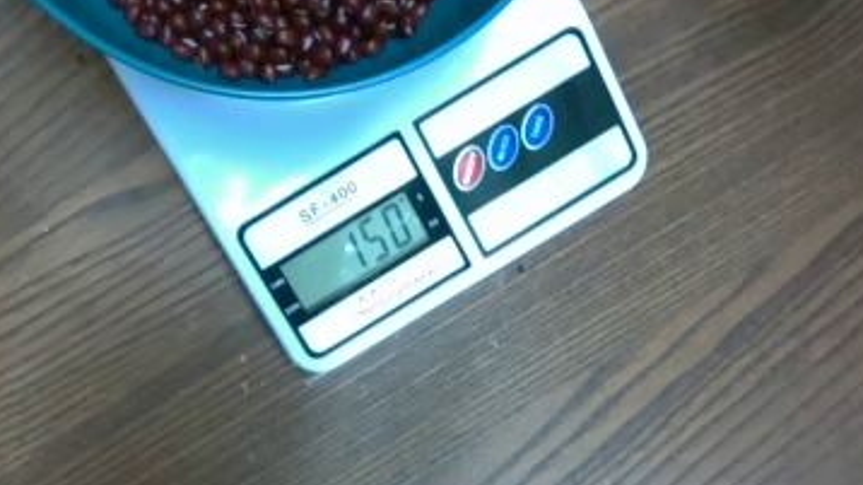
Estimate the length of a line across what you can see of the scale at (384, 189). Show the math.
Physical size ≈ 15.3 cm
Edge pixels: (210, 225), (580, 3)
Apparent size = √((580 − 210)² + (225 − 3)²) = 431 px
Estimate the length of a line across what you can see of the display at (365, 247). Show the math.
Physical size ≈ 5.4 cm
Edge pixels: (293, 291), (419, 215)
Apparent size = √((419 − 293)² + (291 − 215)²) = 147 px
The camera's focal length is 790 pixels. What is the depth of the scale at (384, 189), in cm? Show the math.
Depth = focal length × physical size ÷ apparent size = 790 × 15.3 ÷ 431 = 28.0 cm
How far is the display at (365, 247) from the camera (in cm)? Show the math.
Depth = focal length × physical size ÷ apparent size = 790 × 5.4 ÷ 147 = 29.0 cm
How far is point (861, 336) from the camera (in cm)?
31.9
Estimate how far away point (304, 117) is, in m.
0.273
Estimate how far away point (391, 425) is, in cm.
31.0
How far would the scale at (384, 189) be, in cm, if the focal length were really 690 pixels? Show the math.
Depth = focal length × physical size ÷ apparent size = 690 × 15.3 ÷ 431 = 24.5 cm
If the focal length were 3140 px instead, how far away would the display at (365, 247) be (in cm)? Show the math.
Depth = focal length × physical size ÷ apparent size = 3140 × 5.4 ÷ 147 = 115.3 cm
